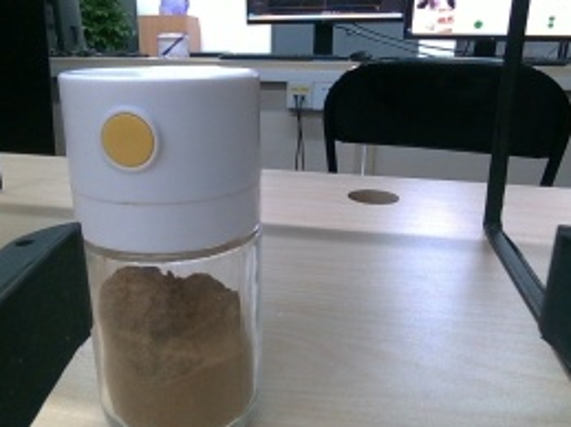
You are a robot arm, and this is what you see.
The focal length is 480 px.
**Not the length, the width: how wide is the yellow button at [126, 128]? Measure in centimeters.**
1.4 cm

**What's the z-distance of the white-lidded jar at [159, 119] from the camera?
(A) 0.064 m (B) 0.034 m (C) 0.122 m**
(C) 0.122 m

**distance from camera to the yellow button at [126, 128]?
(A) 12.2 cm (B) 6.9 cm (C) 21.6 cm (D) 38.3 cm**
(A) 12.2 cm

